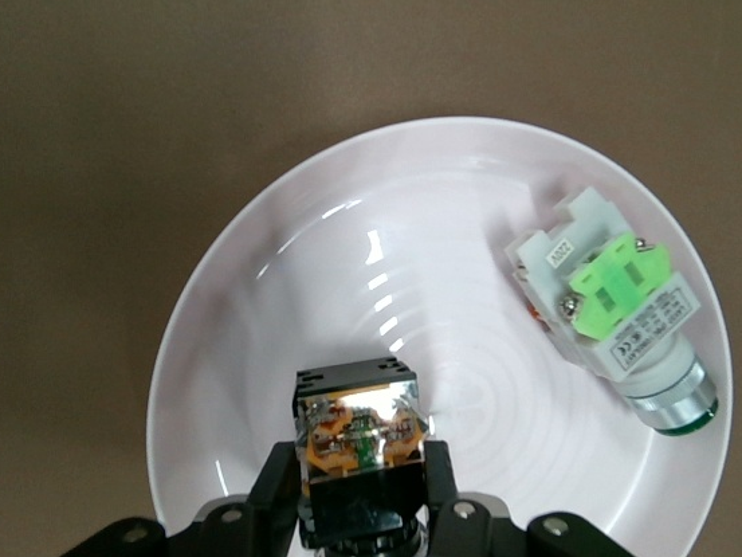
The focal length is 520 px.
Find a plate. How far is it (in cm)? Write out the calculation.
Pixel: (368, 255)
Opposite edges: (175, 310), (729, 361)
Size in the image = sqrt((729 - 175)^2 + (361 - 310)^2) = 556 px
True size ≈ 17.4 cm
Distance from the camera = focal length * true size / size in the image = 520 * 17.4 / 556 = 16.3 cm
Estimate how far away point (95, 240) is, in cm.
15.0
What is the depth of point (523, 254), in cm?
15.5
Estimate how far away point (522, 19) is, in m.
0.170
